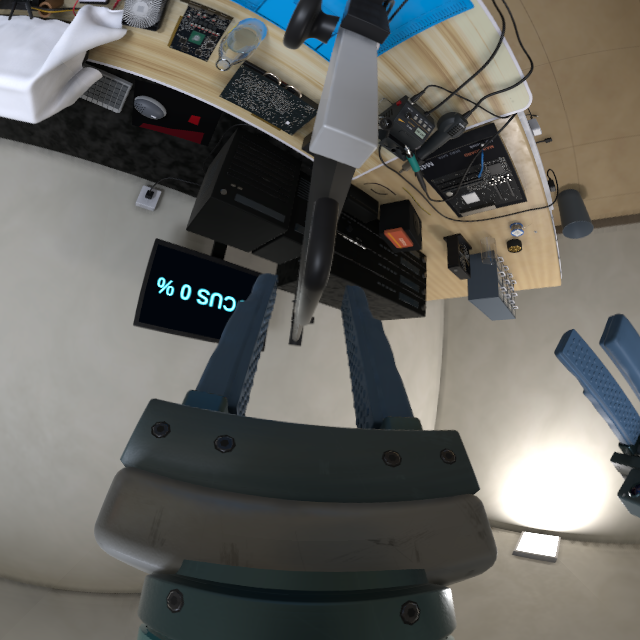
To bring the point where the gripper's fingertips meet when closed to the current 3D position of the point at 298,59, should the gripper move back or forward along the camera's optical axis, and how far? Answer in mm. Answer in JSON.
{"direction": "forward", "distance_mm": 220}

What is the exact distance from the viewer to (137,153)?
0.713 meters

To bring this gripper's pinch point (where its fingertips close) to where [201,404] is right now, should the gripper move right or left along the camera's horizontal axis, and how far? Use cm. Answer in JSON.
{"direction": "left", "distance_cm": 2.6}

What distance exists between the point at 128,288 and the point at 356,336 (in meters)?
1.030

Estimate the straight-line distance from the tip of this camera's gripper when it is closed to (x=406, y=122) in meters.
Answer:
0.529

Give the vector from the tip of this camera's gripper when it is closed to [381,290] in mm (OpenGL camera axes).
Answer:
(224, 88, -812)

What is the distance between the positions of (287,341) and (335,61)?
1.261 meters

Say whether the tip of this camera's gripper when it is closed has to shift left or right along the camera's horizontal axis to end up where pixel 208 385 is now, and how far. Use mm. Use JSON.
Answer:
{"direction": "left", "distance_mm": 28}

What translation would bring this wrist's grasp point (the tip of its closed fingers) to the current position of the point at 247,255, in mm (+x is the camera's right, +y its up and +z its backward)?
(-314, 268, -1025)

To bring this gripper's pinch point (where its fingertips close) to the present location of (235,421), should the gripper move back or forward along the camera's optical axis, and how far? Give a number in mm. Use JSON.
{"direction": "back", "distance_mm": 108}

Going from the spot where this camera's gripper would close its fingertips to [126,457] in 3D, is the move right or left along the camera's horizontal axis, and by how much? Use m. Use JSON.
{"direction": "left", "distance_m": 0.034}

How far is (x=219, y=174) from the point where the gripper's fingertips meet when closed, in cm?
60.3

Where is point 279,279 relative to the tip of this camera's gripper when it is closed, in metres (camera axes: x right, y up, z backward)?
(-0.142, 0.131, -0.845)

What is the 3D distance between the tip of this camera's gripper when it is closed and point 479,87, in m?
0.599

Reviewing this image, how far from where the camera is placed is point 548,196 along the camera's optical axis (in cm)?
66.1

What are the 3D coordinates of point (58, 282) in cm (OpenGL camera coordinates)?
(-90.8, 13.0, -67.3)

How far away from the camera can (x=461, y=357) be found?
221.2 cm

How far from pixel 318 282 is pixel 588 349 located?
0.155 metres

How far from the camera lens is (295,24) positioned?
71 mm

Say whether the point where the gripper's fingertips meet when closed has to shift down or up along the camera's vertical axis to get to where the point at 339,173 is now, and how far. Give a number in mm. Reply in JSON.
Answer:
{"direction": "up", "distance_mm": 35}
